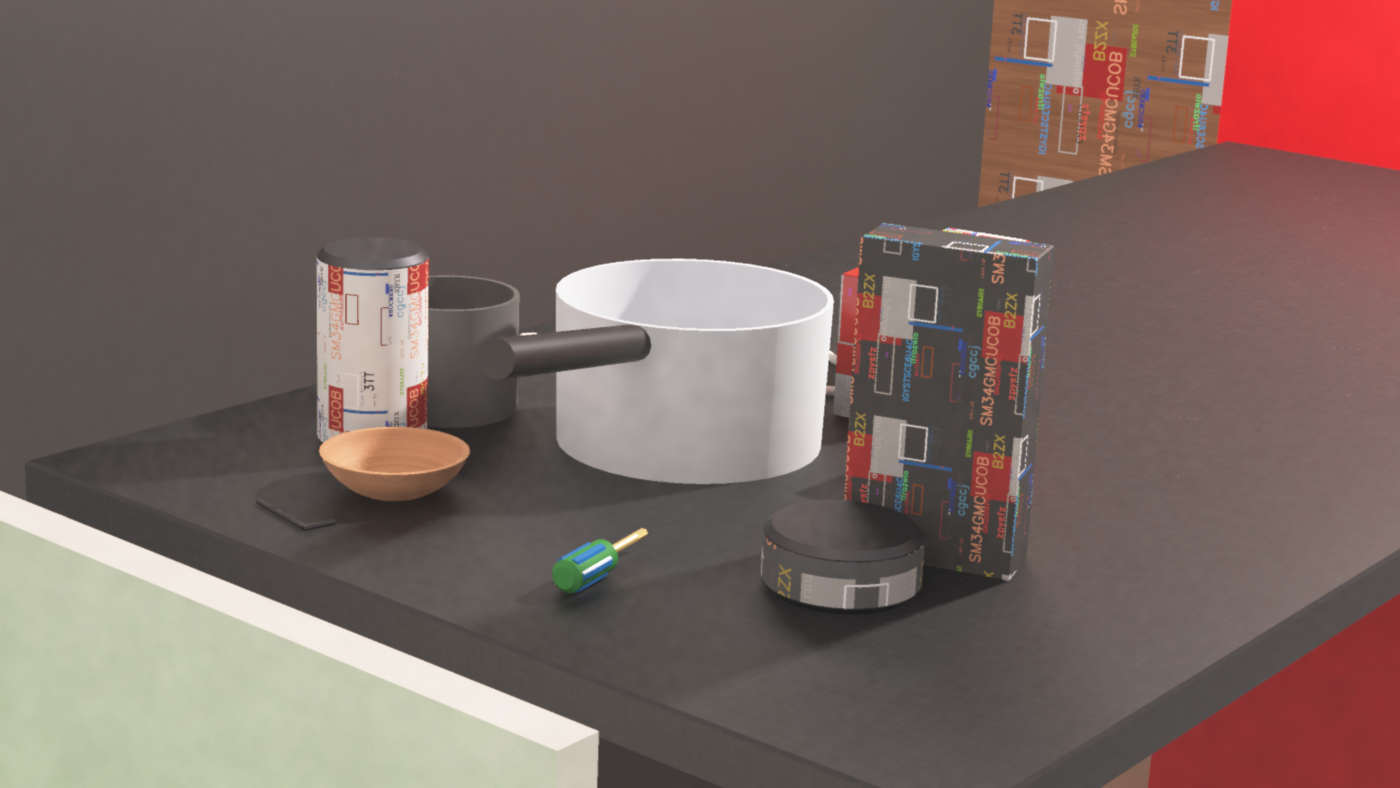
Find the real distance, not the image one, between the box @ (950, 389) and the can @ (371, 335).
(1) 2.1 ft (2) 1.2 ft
(2)
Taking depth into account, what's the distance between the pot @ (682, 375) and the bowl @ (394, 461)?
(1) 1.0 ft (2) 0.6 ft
(2)
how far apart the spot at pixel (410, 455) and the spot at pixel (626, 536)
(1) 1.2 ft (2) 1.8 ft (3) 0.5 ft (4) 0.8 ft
(3)
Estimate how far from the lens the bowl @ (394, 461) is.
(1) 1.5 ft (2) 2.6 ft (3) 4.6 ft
(3)
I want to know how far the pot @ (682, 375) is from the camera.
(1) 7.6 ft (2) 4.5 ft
(2)
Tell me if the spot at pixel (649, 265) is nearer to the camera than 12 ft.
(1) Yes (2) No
(1)
